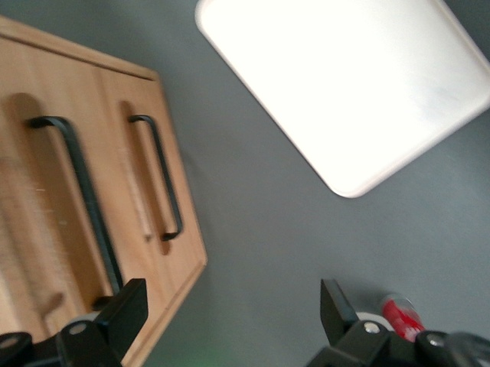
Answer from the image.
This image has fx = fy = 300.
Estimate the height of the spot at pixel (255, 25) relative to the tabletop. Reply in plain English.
It's 0.0 inches up.

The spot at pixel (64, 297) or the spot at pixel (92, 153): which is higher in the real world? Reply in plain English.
It's the spot at pixel (64, 297).

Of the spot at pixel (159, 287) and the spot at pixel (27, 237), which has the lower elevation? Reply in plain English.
The spot at pixel (159, 287) is lower.

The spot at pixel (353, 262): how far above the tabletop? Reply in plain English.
It's 0.0 inches up.

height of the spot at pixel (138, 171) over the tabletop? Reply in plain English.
Its height is 5.7 inches.

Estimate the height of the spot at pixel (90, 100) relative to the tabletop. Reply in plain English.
It's 7.6 inches up.

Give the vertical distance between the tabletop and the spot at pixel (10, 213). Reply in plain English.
It's 12.5 inches up.

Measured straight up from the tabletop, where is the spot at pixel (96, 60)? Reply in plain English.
Its height is 6.3 inches.

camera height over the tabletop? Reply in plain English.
The camera is at 18.9 inches.

